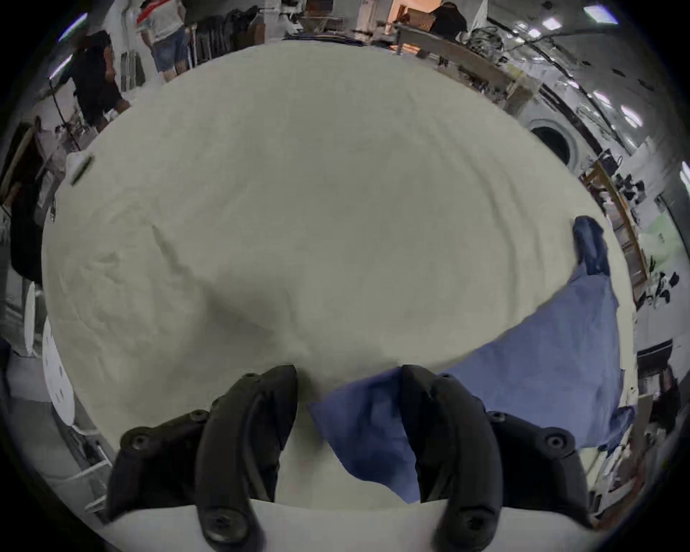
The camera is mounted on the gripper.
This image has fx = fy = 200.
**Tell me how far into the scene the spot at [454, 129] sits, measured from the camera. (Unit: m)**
0.224 m

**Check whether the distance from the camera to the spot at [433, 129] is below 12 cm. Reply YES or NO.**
NO

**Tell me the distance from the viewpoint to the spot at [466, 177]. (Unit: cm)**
19.7 cm

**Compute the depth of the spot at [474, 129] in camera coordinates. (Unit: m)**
0.245 m

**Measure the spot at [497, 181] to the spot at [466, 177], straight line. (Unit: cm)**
5.5 cm

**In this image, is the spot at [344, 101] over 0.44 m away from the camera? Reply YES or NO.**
NO

